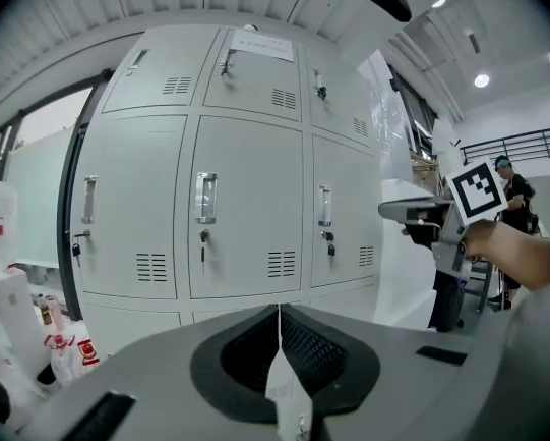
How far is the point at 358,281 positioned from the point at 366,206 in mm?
244

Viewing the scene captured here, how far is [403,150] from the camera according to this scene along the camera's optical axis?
668 mm

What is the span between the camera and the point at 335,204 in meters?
0.412

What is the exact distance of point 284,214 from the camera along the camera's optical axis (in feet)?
1.191

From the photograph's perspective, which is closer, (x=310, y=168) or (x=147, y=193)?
(x=147, y=193)

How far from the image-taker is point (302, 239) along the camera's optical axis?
37.5 centimetres

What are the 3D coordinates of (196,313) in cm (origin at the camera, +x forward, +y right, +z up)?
(28.9, -17.7, -20.5)

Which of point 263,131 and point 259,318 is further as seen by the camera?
point 263,131

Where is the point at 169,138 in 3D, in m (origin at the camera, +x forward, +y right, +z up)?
(0.288, -0.237, 0.189)

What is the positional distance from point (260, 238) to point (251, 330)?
272 millimetres

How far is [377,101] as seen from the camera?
0.636m

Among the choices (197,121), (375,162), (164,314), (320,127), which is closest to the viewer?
(164,314)

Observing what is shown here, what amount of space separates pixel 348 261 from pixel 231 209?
356mm

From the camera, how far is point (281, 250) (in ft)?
1.170

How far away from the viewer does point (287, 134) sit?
0.376m

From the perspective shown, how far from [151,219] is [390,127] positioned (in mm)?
1077

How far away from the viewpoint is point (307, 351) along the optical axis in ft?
0.227

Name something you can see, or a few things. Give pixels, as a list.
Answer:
- person (513,187)
